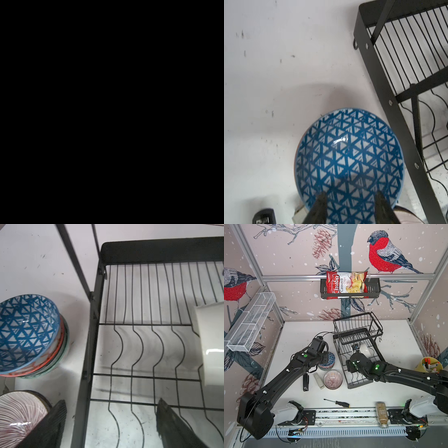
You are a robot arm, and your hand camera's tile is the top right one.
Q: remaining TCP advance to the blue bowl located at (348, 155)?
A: Close to 7.5 centimeters.
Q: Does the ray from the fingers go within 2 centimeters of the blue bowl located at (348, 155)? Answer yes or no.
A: No
